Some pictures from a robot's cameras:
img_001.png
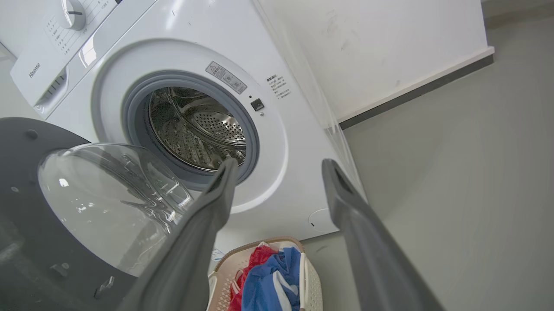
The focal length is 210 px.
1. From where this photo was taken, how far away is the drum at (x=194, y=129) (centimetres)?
About 92.4 centimeters
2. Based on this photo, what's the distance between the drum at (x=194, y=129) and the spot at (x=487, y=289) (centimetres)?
About 100.5 centimeters
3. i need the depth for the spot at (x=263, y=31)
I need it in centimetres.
About 35.3 centimeters
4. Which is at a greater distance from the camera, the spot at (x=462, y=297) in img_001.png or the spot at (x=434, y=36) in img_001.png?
The spot at (x=434, y=36) in img_001.png
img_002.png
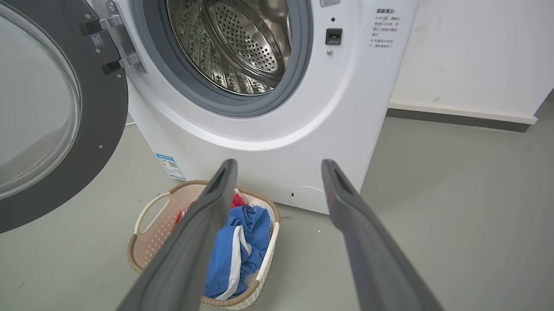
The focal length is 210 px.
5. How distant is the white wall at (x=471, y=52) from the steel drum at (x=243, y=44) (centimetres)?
About 79.7 centimeters
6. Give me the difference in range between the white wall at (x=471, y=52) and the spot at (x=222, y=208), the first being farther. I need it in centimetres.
About 62.8 centimeters
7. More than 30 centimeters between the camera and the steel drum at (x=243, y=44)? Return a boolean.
True
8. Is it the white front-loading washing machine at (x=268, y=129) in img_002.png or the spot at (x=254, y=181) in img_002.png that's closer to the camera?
The white front-loading washing machine at (x=268, y=129) in img_002.png
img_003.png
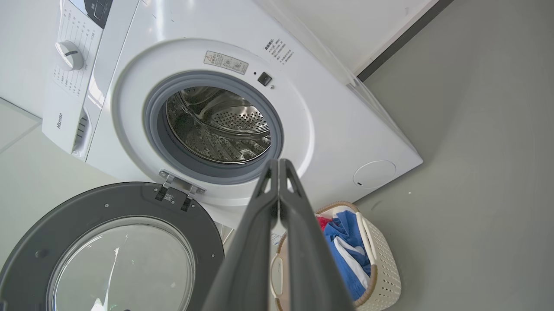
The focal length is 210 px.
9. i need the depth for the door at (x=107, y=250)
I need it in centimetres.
About 47.8 centimeters
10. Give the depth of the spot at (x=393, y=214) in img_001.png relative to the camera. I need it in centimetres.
About 62.3 centimeters
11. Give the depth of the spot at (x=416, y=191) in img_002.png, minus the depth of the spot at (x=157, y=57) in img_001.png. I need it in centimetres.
25.6 centimeters
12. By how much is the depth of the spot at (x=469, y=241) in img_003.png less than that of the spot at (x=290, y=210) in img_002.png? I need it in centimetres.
22.9 centimeters
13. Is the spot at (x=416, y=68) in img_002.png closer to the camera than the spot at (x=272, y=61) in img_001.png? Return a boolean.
False
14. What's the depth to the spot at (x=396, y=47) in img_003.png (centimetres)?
About 90.4 centimeters
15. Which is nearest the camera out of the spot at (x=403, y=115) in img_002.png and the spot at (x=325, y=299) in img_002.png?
The spot at (x=325, y=299) in img_002.png
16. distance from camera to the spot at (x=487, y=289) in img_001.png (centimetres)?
About 39.6 centimeters
